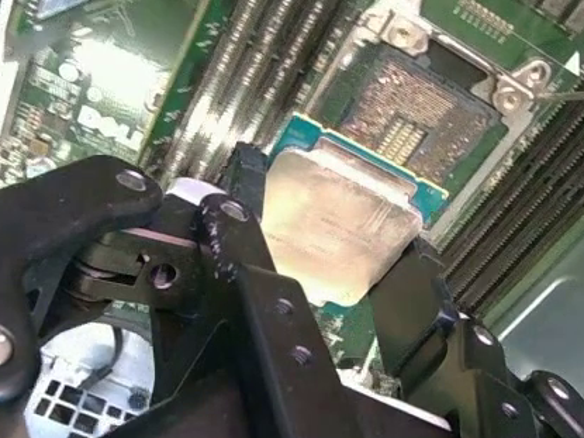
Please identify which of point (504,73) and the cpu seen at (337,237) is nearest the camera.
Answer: The cpu seen at (337,237).
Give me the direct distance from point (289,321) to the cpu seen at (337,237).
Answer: Approx. 6.6 centimeters.
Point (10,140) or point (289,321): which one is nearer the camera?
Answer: Point (289,321).
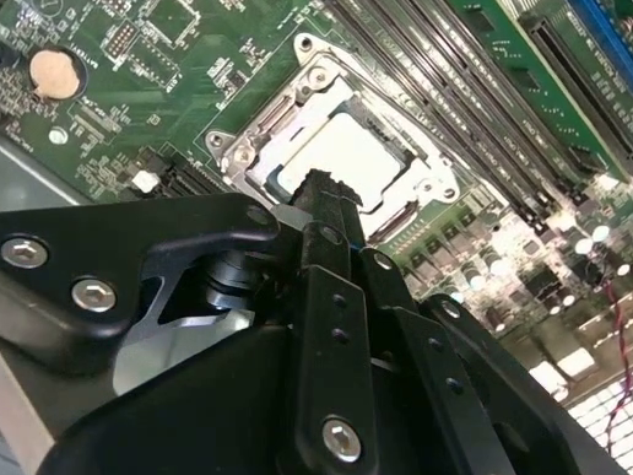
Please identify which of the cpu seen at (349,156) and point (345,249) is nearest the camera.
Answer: Point (345,249).
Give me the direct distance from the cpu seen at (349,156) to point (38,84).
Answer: Approx. 13.2 centimeters.
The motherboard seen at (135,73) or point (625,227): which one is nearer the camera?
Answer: The motherboard seen at (135,73).
